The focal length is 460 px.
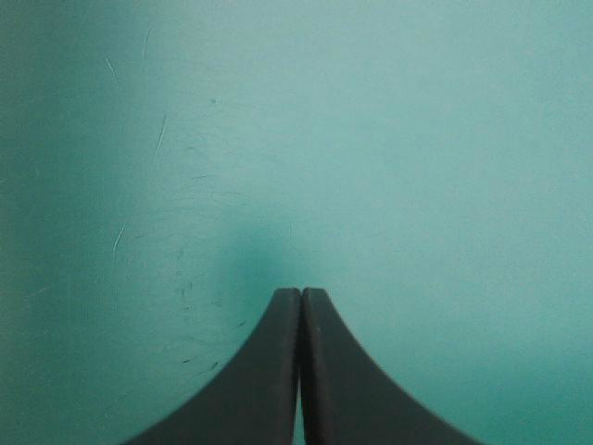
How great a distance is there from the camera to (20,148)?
1.018ft

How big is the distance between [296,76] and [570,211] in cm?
22.6

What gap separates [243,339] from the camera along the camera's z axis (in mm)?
313

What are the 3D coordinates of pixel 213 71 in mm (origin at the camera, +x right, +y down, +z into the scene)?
(-59, -92, 328)

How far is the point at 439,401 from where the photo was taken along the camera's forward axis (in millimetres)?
322

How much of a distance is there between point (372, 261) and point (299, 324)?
0.769ft

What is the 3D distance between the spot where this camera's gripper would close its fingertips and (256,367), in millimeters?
42

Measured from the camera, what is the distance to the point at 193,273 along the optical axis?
12.35 inches

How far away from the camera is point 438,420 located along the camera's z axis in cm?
6.6

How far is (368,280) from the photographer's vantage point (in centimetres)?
32.5

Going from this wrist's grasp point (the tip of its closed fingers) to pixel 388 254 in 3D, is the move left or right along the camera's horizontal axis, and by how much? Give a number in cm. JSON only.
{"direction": "right", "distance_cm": 6.5}

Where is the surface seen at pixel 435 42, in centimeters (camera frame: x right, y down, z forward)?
(10.5, -11.9, 34.5)

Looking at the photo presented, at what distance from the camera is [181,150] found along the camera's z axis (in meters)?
0.320

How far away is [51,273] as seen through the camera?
30.5 cm

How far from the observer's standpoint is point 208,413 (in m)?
0.066

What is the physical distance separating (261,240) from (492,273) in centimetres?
16.9

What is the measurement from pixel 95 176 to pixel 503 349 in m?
0.310

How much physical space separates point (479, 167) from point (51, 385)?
0.329 meters

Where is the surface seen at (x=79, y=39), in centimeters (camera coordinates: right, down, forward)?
(-15.0, -11.2, 32.0)

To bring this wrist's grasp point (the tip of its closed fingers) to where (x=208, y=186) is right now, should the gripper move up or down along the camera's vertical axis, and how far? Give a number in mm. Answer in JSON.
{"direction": "up", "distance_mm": 42}

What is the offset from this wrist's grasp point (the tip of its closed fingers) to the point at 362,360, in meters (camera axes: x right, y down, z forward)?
(0.011, -0.003, -0.037)

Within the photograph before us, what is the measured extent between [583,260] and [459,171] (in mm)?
113
